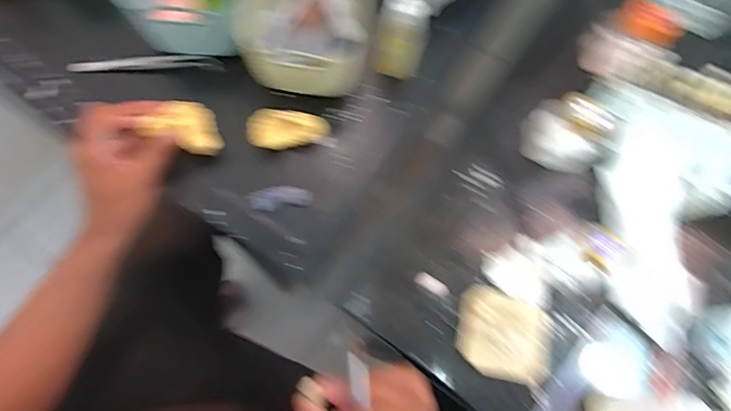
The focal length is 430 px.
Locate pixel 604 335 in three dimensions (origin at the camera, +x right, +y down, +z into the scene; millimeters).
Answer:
(213, 116, 384)

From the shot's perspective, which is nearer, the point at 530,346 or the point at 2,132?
the point at 530,346

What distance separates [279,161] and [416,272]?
0.210m

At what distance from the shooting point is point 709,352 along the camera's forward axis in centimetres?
37.8

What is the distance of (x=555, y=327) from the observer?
1.245 feet

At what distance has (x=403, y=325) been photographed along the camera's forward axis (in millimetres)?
379

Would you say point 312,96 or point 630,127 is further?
point 312,96

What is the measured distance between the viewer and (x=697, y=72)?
1.267 feet

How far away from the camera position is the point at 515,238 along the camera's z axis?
16.02 inches

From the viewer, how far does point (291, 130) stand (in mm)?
465

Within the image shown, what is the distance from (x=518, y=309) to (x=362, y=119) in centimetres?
27.2

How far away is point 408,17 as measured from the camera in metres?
0.443

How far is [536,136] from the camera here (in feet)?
1.343

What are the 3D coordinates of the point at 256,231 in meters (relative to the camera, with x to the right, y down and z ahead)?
(-0.114, 0.027, 0.454)

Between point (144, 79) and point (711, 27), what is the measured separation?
64.9 cm

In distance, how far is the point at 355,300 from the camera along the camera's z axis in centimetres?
39.1

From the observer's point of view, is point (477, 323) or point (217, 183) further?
point (217, 183)

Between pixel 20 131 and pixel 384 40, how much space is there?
2.844 feet

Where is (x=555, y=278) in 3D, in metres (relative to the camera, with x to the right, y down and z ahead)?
(0.167, 0.065, 0.380)

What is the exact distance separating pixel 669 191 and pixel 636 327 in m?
0.130

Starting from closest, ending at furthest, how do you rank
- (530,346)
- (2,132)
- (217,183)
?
(530,346) < (217,183) < (2,132)

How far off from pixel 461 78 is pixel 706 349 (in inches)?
14.86

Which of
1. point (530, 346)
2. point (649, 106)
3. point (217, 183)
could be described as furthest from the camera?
point (217, 183)
